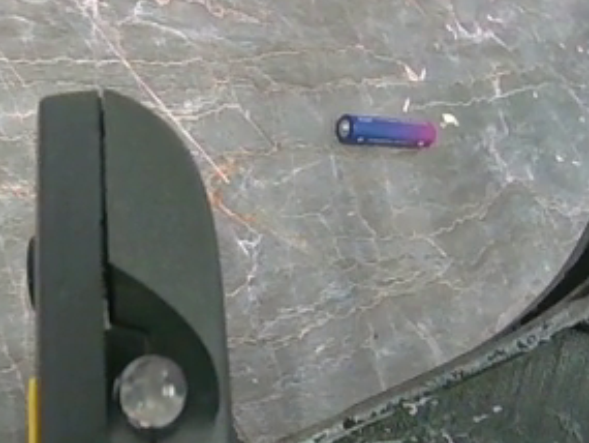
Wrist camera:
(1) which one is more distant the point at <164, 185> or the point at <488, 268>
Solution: point at <488, 268>
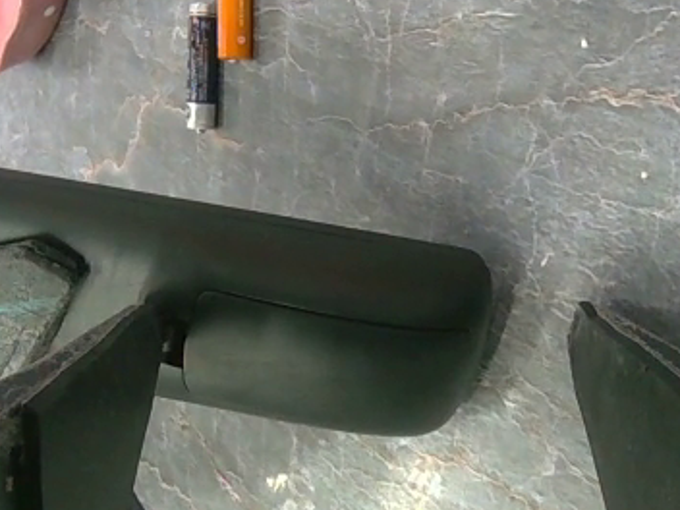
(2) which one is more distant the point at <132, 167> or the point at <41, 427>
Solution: point at <132, 167>
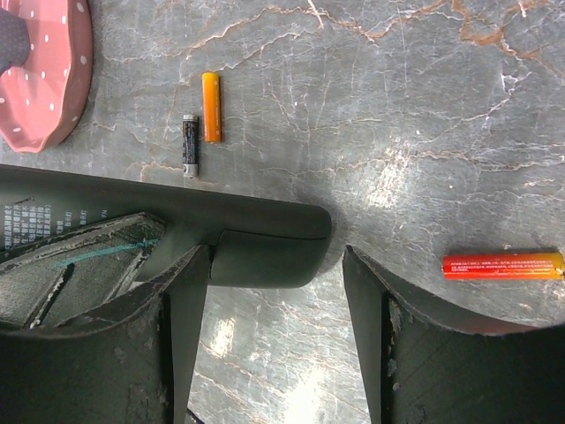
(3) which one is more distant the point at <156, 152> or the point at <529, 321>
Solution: point at <156, 152>
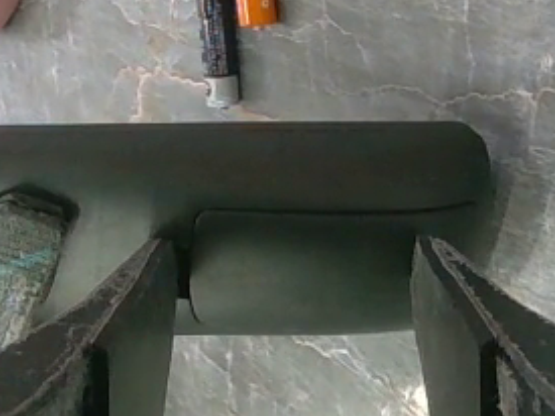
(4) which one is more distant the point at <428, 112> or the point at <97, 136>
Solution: point at <428, 112>
